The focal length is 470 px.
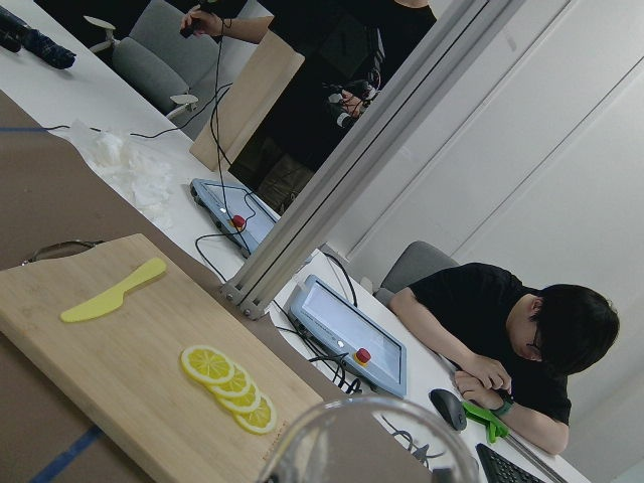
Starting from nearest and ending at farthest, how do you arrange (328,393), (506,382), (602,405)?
(328,393)
(506,382)
(602,405)

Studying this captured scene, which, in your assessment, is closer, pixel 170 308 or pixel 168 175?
pixel 170 308

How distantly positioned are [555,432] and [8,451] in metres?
1.296

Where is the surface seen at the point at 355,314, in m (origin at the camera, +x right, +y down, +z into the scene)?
(0.077, 0.176, 1.100)

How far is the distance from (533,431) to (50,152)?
1.269 meters

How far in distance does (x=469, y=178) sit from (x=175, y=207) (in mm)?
1769

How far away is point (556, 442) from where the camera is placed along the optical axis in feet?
4.067

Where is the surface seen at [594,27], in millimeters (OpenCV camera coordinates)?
(1232, -966, 2106)

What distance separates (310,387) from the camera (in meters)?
0.595

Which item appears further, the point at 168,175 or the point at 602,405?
the point at 602,405

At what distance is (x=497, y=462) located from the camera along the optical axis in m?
1.007

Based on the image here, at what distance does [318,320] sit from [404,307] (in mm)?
450

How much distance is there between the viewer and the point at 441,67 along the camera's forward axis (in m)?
0.525

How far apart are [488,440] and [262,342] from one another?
2.456ft

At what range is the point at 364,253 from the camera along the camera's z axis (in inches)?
102.87

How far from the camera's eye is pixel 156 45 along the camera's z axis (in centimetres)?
232.7

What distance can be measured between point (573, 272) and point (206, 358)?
7.665 ft

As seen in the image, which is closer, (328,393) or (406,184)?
(328,393)

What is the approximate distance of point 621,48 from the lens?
210.0 centimetres

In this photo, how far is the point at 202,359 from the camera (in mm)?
500

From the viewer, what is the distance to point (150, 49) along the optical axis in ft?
7.673

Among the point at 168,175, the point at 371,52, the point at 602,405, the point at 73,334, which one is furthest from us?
the point at 602,405

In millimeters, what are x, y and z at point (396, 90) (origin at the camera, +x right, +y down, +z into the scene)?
(86, -175, 543)
